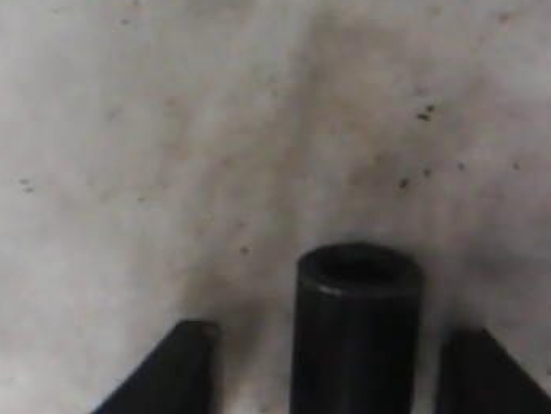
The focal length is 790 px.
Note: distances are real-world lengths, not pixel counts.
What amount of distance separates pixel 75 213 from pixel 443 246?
0.057 m

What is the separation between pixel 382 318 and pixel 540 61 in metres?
0.041

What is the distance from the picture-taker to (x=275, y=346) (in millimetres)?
127

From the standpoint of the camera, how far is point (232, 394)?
131 millimetres

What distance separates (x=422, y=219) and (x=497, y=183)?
0.012m

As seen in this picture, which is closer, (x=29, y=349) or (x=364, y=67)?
(x=364, y=67)

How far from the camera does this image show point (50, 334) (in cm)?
13.3

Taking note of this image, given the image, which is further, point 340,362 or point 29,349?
point 29,349

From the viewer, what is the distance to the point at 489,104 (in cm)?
10.9

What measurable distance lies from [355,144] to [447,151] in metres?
0.013

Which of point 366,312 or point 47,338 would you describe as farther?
point 47,338

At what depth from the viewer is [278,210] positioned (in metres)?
0.119

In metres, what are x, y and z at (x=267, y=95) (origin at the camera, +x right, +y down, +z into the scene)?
(-0.001, -0.016, 0.114)

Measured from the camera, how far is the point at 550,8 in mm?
104

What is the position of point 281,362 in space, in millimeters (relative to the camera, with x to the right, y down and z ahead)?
(1, 25, 128)

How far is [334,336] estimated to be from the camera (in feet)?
0.351

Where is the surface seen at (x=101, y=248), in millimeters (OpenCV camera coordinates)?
(-27, 6, 126)

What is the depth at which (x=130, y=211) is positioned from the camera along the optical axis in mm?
123

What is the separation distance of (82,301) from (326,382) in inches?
1.72

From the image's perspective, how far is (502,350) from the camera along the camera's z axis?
100 mm
